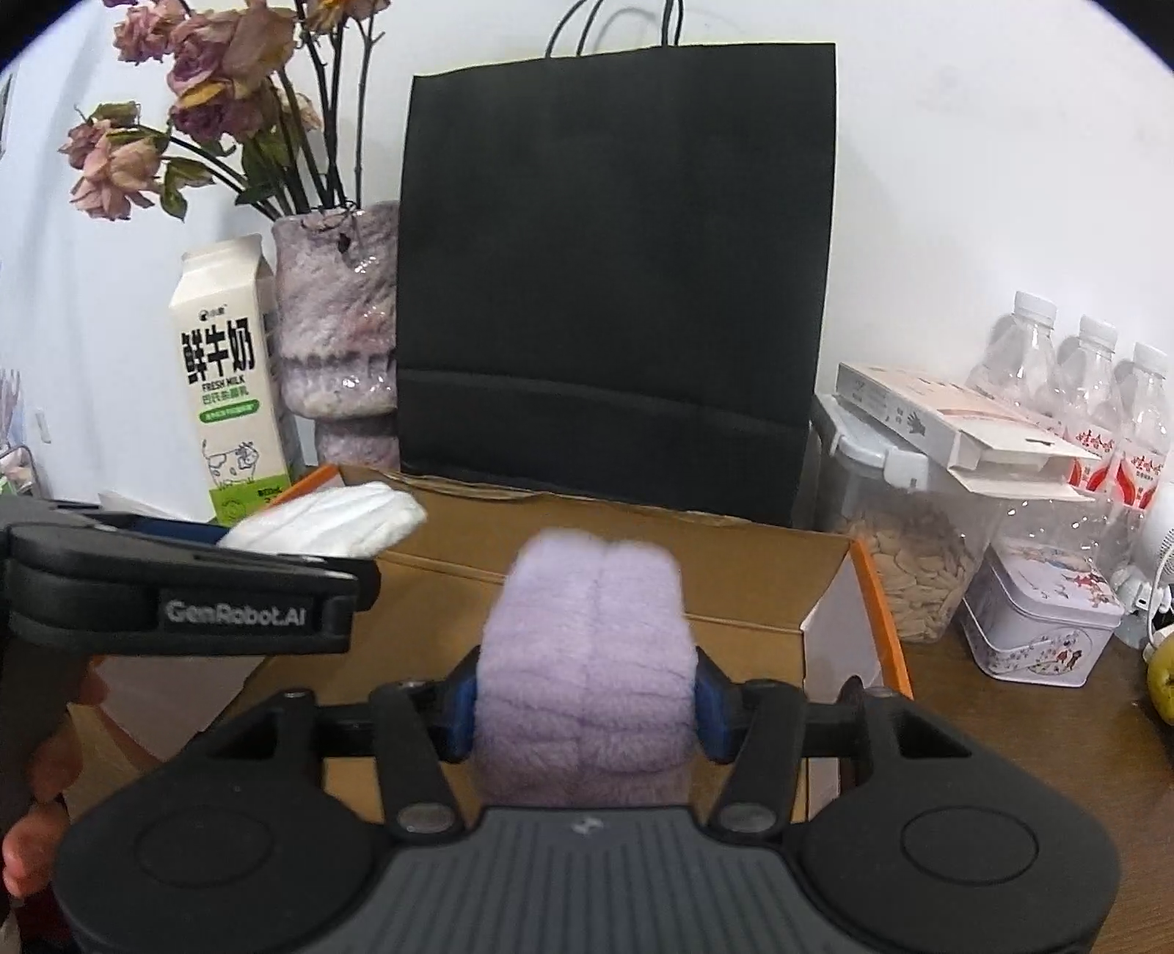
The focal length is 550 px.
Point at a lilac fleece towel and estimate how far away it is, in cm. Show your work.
Location: (588, 654)
Opposite edges: (478, 667), (695, 671)
Apparent size = √((695 - 478)² + (671 - 667)²) = 217 px
Actual size ≈ 4.4 cm
Depth = focal length · actual size / apparent size = 550 · 4.4 / 217 = 11.2 cm
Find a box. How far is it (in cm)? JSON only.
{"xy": [963, 432], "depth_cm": 20.4}
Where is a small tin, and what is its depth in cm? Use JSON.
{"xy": [1037, 614], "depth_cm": 23.6}
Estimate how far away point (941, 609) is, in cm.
28.0
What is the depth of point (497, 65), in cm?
22.3
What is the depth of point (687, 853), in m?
0.05
